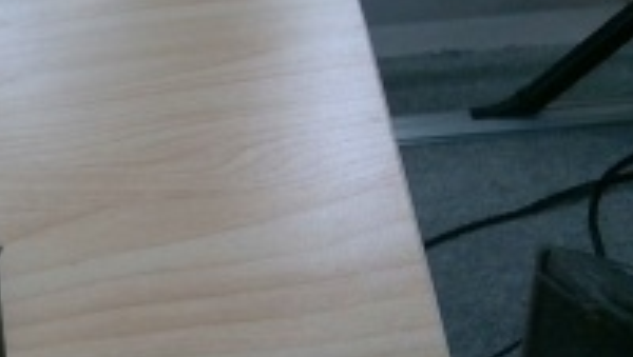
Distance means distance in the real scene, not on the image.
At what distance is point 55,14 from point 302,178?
0.196 m

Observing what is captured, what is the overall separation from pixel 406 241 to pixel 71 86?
16.0 cm

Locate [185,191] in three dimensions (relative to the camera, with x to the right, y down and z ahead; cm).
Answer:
(-4.1, 0.4, 21.1)

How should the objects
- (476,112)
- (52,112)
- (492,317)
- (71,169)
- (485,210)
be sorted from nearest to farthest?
(71,169)
(52,112)
(492,317)
(485,210)
(476,112)

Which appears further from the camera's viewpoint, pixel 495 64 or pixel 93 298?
pixel 495 64

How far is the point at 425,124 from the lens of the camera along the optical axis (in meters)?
1.435

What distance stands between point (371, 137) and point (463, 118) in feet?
4.105

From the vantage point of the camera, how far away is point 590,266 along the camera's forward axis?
0.090m

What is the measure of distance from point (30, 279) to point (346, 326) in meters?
0.088

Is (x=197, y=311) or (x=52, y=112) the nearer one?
(x=197, y=311)

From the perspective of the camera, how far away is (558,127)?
1.403 m

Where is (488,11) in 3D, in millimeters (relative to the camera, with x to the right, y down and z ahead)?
(414, -409, 1837)

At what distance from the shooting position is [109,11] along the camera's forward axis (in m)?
0.333

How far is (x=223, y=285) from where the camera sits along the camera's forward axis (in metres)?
0.176

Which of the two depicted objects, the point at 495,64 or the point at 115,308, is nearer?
the point at 115,308

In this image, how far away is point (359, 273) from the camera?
0.585 ft

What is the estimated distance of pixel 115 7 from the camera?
33.7cm

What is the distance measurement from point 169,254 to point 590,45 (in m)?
1.302

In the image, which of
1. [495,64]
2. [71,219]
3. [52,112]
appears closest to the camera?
[71,219]

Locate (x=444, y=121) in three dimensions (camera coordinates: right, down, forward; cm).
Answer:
(24.6, -10.9, 143.8)

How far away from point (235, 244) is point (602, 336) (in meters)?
0.121

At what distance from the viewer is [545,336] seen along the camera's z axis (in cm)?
9.2

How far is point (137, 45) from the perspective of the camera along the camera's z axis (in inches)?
11.79
